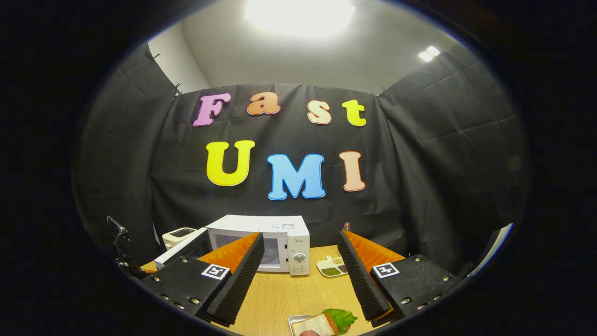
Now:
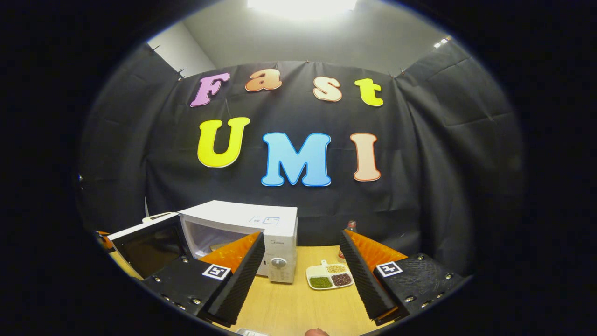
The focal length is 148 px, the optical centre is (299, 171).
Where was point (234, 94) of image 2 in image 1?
[237, 116]
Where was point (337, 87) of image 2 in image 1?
[327, 110]
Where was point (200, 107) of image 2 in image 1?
[204, 127]
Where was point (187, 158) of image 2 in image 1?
[195, 177]
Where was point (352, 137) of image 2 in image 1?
[341, 155]
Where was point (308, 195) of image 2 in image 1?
[307, 205]
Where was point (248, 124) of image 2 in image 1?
[253, 147]
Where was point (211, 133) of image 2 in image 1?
[219, 154]
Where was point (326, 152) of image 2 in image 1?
[320, 170]
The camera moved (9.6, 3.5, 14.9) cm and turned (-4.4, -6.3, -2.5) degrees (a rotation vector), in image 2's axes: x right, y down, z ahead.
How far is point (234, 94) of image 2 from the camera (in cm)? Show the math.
Same point in image 1: (237, 116)
Lens distortion: too large to triangulate
Depth by eye ≈ 76.1 cm
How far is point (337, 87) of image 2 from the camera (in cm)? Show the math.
Same point in image 1: (327, 110)
Lens distortion: too large to triangulate
Depth by eye ≈ 80.3 cm
